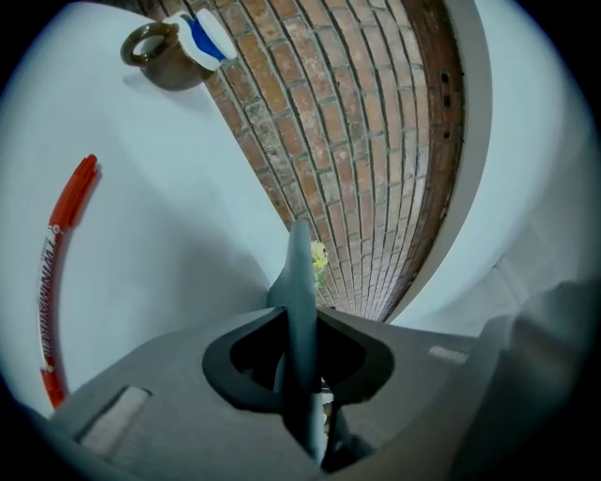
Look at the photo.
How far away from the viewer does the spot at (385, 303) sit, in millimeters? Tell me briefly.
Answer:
In camera coordinates, the spot at (385, 303) has a depth of 1353 millimeters.
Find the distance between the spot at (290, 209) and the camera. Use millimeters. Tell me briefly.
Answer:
From where the picture was taken, the spot at (290, 209) is about 497 millimeters away.
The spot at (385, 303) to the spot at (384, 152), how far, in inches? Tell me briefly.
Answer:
distance from the spot at (385, 303) to the spot at (384, 152) is roughly 62.4 inches
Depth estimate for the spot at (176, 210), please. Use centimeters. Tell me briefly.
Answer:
The estimated depth of the spot at (176, 210) from the camera is 10.5 centimeters.
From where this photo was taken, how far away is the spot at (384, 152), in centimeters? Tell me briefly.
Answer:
Measured from the camera, the spot at (384, 152) is 35.5 centimeters away.
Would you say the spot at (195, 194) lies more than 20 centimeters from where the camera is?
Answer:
nope
